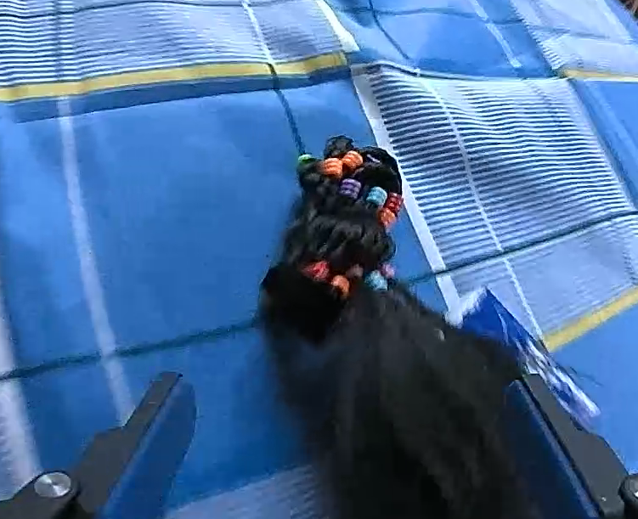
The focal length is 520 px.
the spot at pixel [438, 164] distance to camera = 24 cm
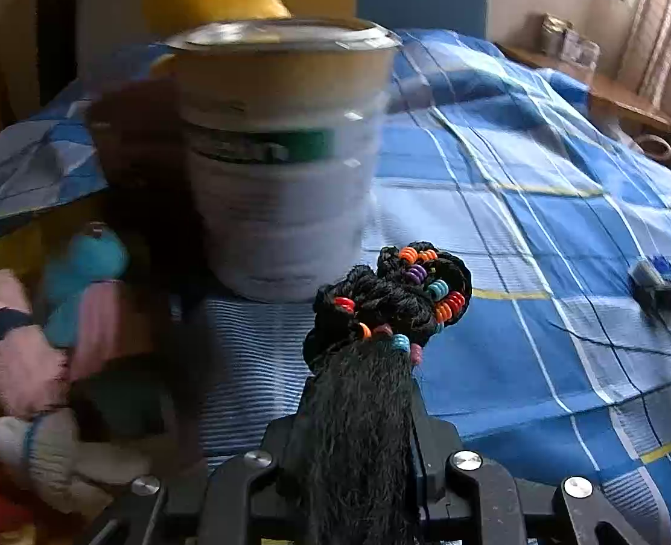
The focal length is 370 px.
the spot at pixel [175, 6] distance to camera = 18 cm
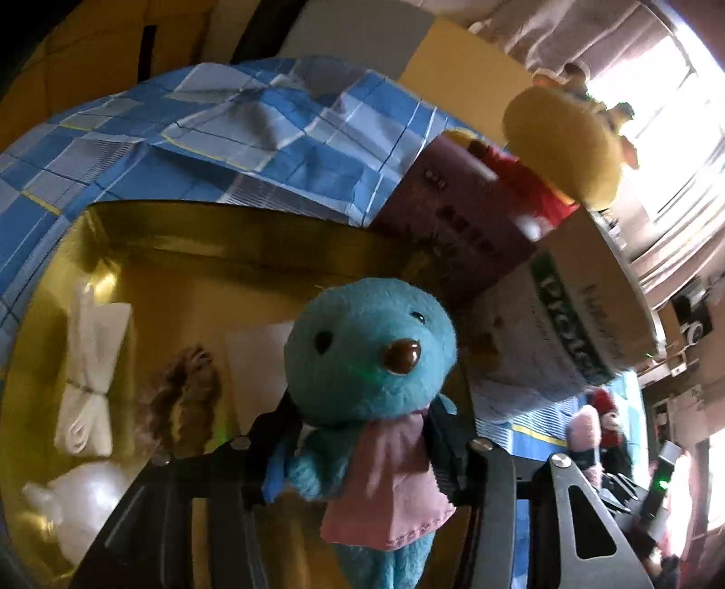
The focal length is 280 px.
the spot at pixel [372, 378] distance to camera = 8 cm
